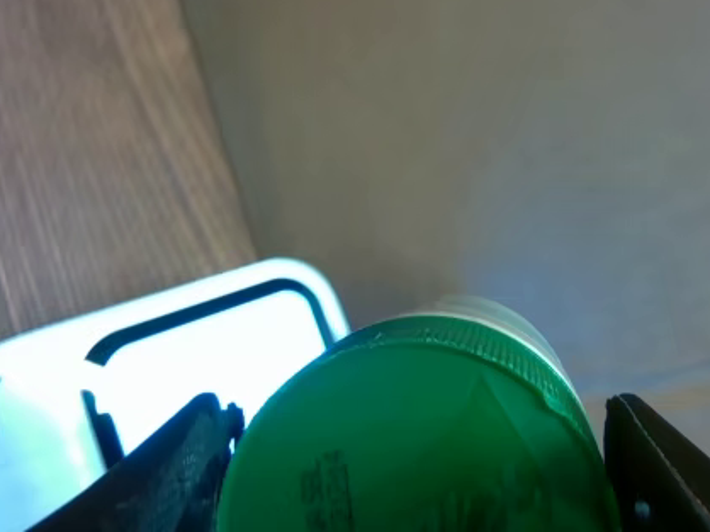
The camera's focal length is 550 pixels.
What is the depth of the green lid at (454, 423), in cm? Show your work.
True size ≈ 4.8 cm
Edge pixels: (250, 423), (586, 423)
Apparent size = 586 - 250 = 336 px
Distance from the camera = focal length × true size / apparent size = 550 × 4.8 / 336 = 7.9 cm
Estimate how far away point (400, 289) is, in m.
0.275
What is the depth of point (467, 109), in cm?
24.4
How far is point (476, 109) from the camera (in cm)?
24.1
